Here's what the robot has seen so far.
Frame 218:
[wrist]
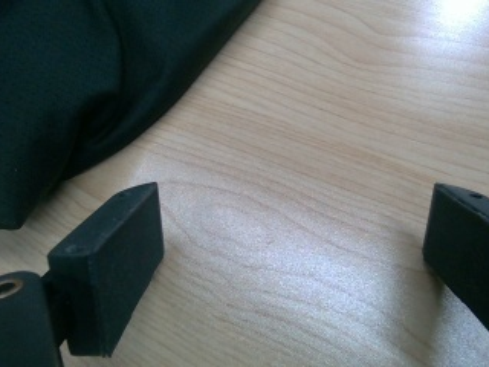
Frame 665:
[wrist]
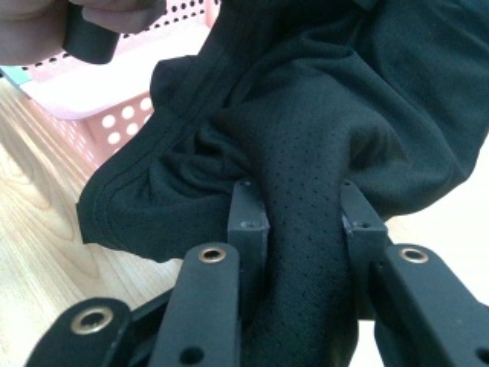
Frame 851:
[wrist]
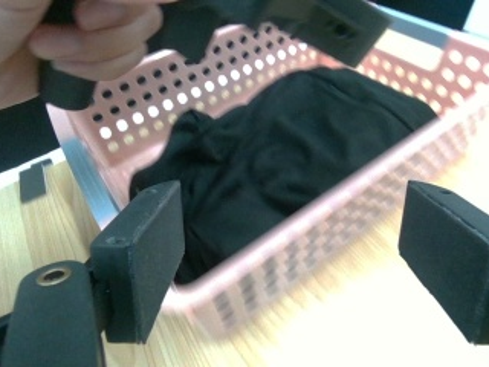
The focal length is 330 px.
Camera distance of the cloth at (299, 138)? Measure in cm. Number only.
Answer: 26.7
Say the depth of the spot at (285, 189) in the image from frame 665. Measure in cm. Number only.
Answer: 8.2
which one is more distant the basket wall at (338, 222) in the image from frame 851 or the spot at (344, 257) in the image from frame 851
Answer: spot at (344, 257) in the image from frame 851
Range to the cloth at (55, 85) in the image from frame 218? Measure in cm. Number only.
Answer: 10.9
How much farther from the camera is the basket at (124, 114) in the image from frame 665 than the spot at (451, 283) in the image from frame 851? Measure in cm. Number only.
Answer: 15.9
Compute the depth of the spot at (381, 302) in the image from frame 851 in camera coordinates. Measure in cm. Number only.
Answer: 20.5
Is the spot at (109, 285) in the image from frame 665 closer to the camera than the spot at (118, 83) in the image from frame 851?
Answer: yes
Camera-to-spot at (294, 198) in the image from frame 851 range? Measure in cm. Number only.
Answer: 24.3
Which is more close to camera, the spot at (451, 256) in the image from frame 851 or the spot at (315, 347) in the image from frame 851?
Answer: spot at (451, 256) in the image from frame 851
